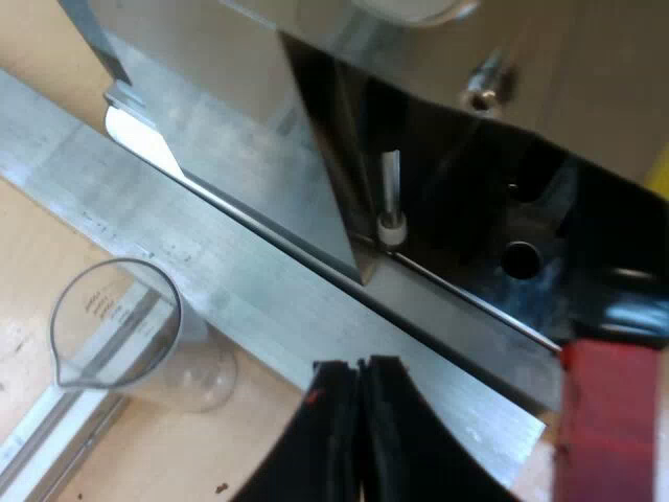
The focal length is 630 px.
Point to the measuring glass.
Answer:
(125,335)

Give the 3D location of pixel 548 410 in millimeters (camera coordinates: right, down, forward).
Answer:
(92, 64, 287)

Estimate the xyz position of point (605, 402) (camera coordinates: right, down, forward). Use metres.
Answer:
(0.062, 0.032, 0.151)

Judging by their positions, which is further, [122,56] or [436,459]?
[122,56]

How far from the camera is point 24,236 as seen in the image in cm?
39.1

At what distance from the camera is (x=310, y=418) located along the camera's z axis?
92mm

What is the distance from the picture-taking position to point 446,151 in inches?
12.59

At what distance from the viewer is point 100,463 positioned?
0.341m

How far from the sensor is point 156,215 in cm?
33.6

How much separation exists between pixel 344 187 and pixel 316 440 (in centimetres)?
16.3

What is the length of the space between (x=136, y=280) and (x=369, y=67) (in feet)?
0.510

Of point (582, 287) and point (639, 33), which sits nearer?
point (639, 33)

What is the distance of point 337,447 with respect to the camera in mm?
85

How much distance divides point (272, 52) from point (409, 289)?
0.513ft

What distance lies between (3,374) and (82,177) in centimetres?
12.1

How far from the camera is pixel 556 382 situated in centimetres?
28.6

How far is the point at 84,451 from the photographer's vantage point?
33.6 centimetres

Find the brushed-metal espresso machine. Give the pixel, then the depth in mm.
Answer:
(209,73), 218 mm

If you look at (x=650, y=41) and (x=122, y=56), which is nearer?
(x=650, y=41)
